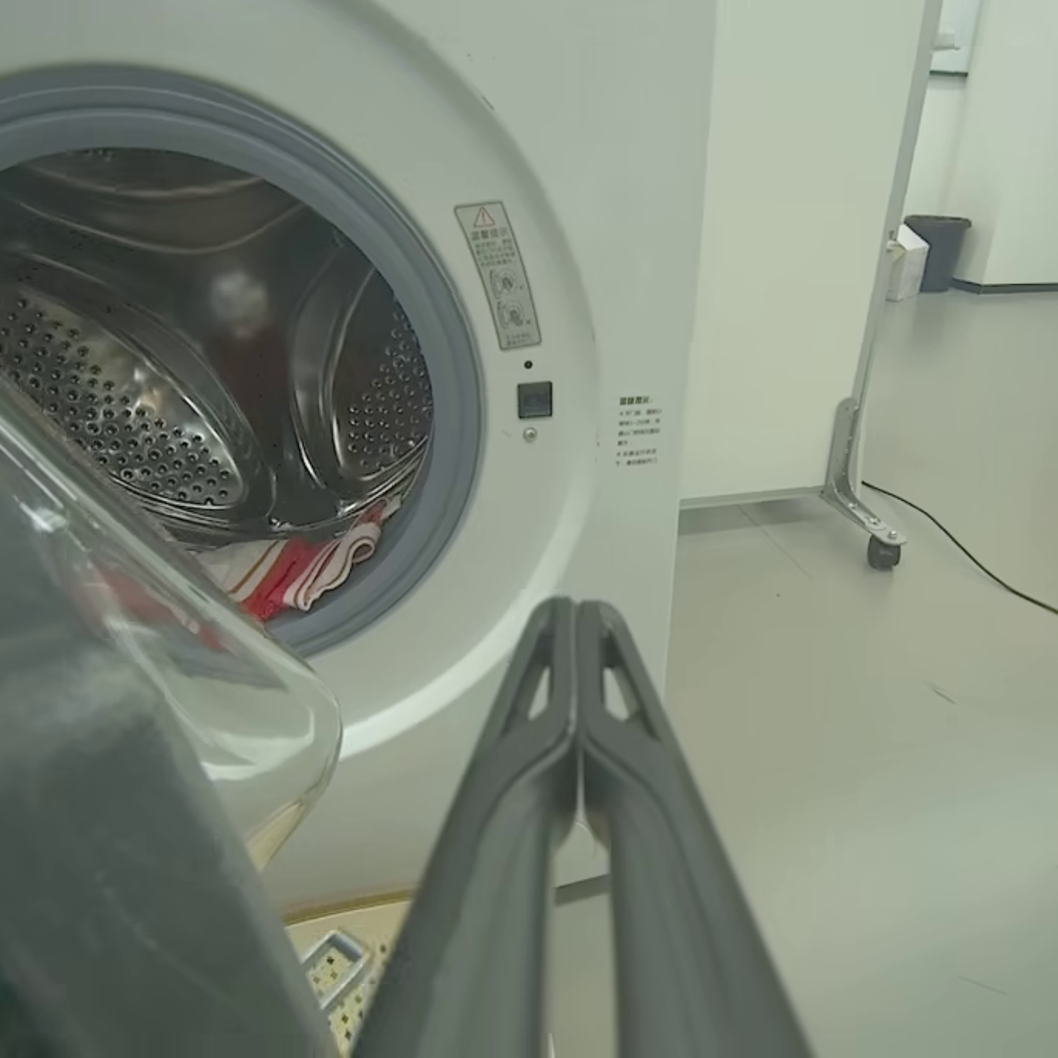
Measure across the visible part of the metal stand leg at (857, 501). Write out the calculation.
Physical size ≈ 23.8 cm
Endpoints: (834, 432), (881, 569)
Size in the image = √((881 − 834)² + (569 − 432)²) = 145 px
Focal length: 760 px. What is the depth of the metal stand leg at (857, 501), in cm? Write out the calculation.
Distance from the camera = focal length × physical size ÷ size in the image = 760 × 23.8 ÷ 145 = 124.7 cm
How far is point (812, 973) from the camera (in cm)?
61.5
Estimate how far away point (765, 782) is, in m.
0.80
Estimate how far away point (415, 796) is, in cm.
55.0
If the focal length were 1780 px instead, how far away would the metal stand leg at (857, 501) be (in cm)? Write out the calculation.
Distance from the camera = focal length × physical size ÷ size in the image = 1780 × 23.8 ÷ 145 = 292.2 cm
